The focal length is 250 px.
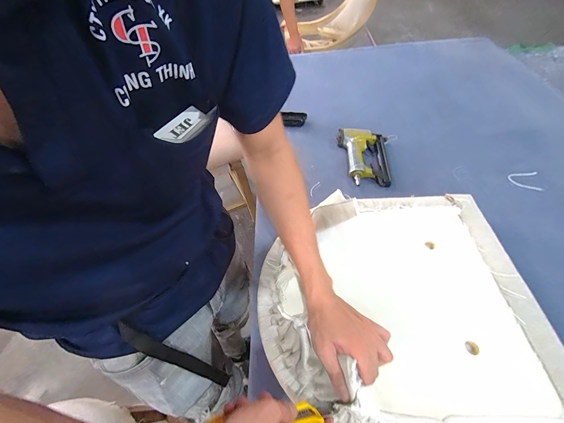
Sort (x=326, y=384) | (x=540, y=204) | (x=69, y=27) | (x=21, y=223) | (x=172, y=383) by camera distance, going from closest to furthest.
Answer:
1. (x=69, y=27)
2. (x=21, y=223)
3. (x=326, y=384)
4. (x=172, y=383)
5. (x=540, y=204)

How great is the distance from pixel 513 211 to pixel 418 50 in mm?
879

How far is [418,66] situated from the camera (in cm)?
96.9

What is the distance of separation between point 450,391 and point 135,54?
50.5 centimetres

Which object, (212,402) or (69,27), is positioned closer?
(69,27)

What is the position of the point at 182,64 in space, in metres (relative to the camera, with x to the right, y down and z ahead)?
(-0.080, -0.118, 0.200)

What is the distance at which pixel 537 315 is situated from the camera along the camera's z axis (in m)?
0.378

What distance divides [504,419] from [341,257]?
0.285 meters

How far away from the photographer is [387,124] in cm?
76.8

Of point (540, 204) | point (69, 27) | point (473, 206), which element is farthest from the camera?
point (540, 204)

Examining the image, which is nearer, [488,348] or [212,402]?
[488,348]

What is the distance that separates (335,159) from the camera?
704 millimetres

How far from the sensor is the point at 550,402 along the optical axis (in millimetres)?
319

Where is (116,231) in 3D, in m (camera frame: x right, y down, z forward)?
(-0.164, 0.019, 0.245)

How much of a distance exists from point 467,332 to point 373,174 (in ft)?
1.248

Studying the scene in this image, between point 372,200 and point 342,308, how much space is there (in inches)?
10.14

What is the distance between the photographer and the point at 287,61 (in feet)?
1.019

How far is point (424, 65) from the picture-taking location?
97.3 centimetres

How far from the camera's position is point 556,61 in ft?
4.148

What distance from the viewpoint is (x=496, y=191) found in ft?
1.988

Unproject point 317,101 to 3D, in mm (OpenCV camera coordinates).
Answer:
(134, -419, 943)

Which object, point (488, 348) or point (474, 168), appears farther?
point (474, 168)

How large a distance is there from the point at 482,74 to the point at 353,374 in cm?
115.3
